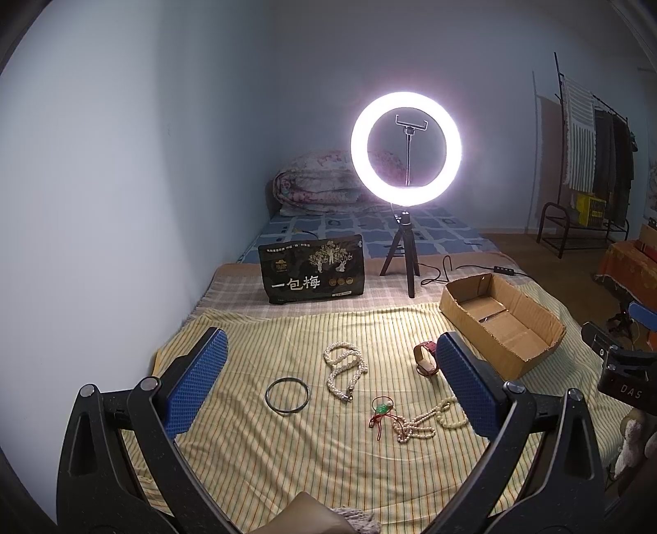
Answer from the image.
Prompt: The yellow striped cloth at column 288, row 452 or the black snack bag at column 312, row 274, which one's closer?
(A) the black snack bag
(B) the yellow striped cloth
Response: B

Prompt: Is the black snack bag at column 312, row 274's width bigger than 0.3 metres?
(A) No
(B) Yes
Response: A

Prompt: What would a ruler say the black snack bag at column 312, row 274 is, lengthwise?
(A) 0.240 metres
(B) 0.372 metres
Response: A

